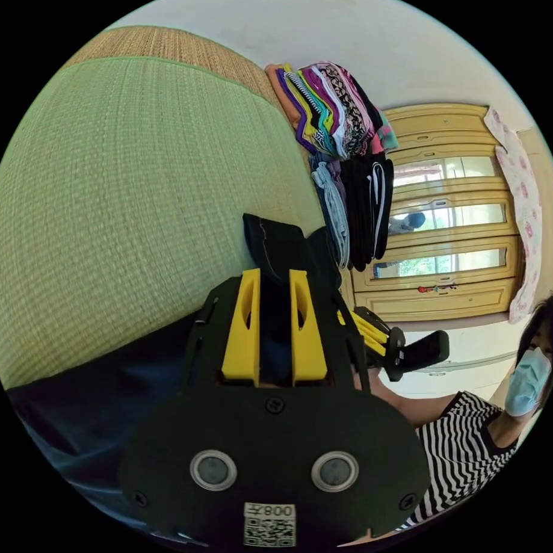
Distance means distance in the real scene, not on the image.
The distance from the spot at column 125, row 285 to the spot at column 398, row 275 is 190.5 cm.
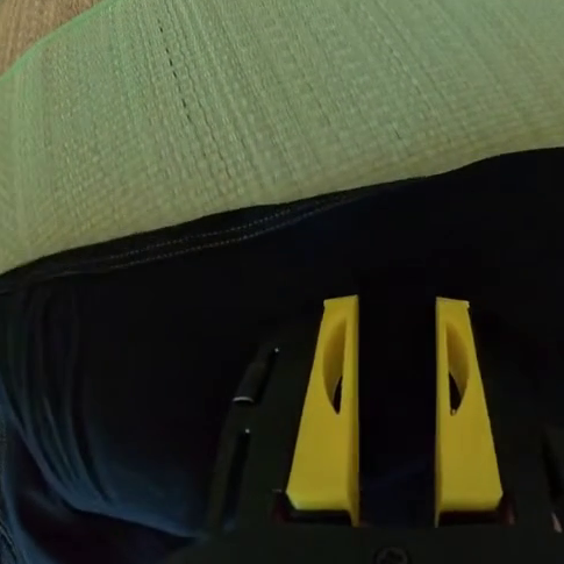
The distance from the spot at column 369, row 44 to the spot at column 225, row 125 is 14.3 cm.
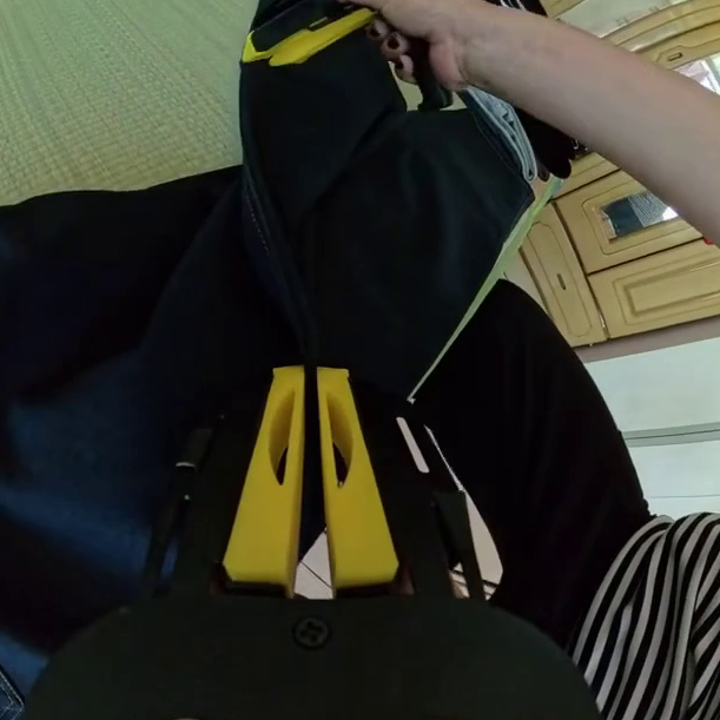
The distance from the spot at column 352, row 239 to the spot at column 367, row 294 is 5.3 cm.
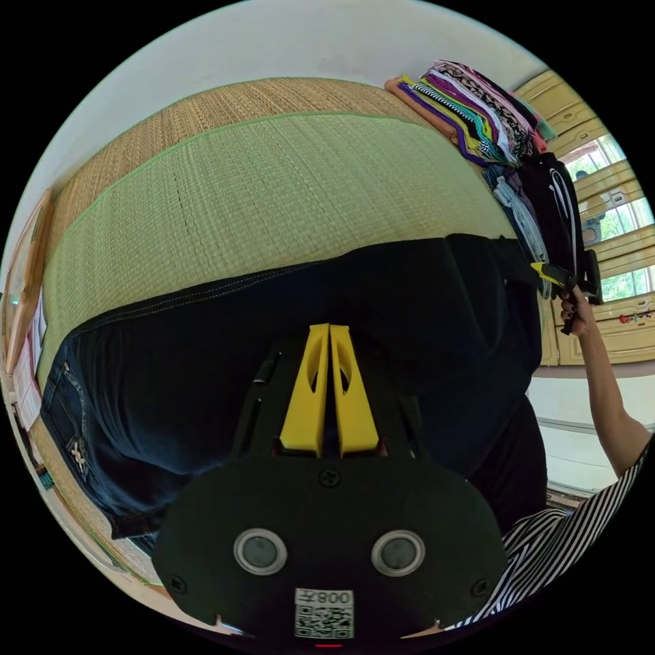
The distance from the spot at column 283, row 186 to the spot at column 290, row 252 is 11.2 cm.
